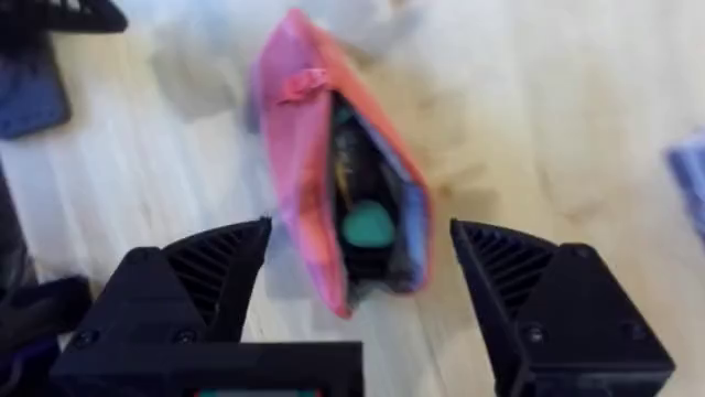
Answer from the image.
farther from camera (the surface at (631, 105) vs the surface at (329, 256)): The surface at (631, 105)
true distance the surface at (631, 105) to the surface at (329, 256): 11.5 in
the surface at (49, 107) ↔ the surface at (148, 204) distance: 4.5 in
